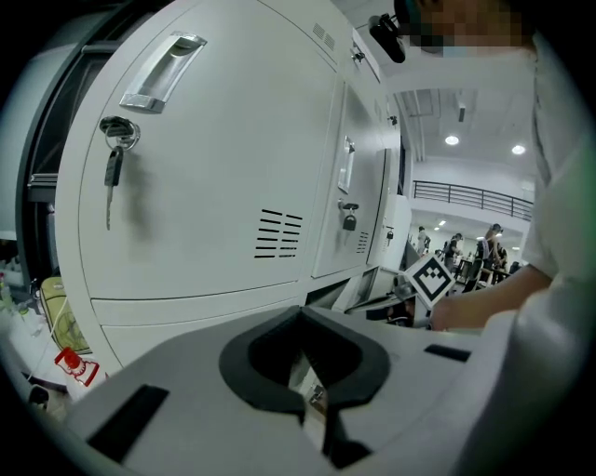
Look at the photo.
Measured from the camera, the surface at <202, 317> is 127 millimeters away.
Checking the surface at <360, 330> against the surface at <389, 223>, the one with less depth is the surface at <360, 330>.
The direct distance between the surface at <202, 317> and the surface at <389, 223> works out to 678 millimeters.
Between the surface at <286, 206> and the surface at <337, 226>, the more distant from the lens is the surface at <337, 226>.
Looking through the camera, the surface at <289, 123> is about 148 millimeters away.
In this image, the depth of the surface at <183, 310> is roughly 112 millimeters.
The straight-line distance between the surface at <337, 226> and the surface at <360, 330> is 210 millimeters.
